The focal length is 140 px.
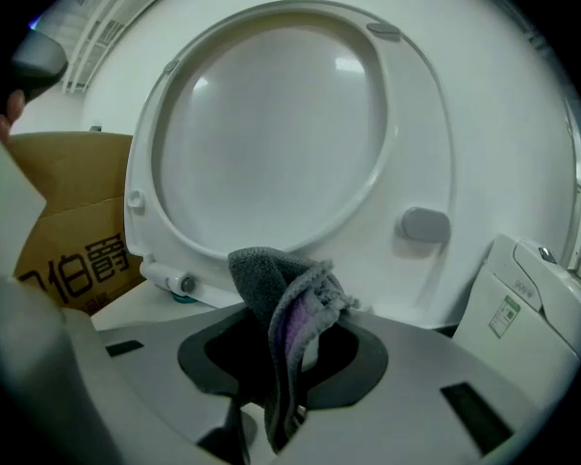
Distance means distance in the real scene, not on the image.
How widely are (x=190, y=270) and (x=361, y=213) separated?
0.596ft

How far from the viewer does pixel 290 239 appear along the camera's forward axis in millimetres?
115

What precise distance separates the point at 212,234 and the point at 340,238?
0.117 metres

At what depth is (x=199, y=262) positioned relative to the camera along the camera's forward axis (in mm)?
139

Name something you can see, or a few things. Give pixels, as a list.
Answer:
- cloth (265,276)
- white plastic casing (530,297)

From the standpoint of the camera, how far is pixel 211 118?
11.3 centimetres

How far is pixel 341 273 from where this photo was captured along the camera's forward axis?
0.369ft

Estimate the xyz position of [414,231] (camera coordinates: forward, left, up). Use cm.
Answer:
(9.1, -9.3, 0.1)

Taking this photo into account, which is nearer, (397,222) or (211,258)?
(397,222)

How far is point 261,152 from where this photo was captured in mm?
111

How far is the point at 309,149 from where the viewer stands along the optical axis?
10.2 cm

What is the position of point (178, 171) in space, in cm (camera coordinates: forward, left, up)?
(12.9, 12.3, 6.7)

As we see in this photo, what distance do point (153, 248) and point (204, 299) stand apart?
12.0 centimetres

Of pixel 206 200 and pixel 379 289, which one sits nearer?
pixel 379 289

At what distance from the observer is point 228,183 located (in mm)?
122

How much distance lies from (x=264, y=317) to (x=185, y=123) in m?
0.206

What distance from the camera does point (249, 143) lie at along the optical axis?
111 mm
